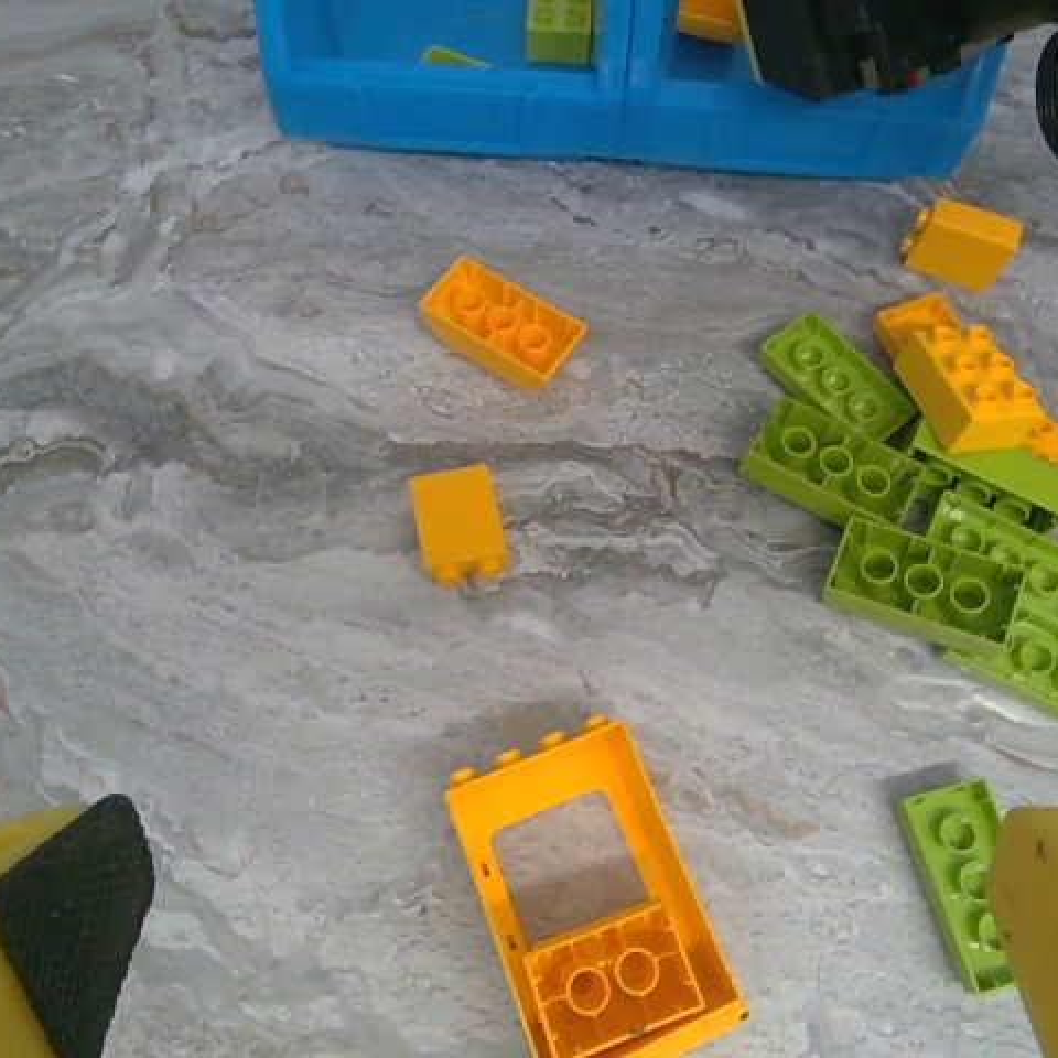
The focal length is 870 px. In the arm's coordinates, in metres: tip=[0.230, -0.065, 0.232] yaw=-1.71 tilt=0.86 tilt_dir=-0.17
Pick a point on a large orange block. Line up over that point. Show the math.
Large orange block: pixel (594, 970)
Where the gripper would land: (542, 892)
Error right in the image ≈ 0.015 m
Error up in the image ≈ -0.023 m
Image right, in the arm's axes = (cos(yaw), sin(yaw)) = (cos(-1.71), sin(-1.71)) = (-0.139, -0.990)
Image up, in the arm's axes = (-sin(yaw), cos(yaw)) = (0.990, -0.139)
Move = error right · image right + error up · image up = 0.015 · (-0.139, -0.990) + (-0.023) · (0.990, -0.139) = (-0.025, -0.012) m
Target = tip + move = (0.230, -0.065) + (-0.025, -0.012) = (0.205, -0.077) m
Distance to move = √((-0.025)² + (-0.012)²) = 0.028 m
Lined up to begin with (within 0.02 m)? 0.028 ≥ 0.02, so no
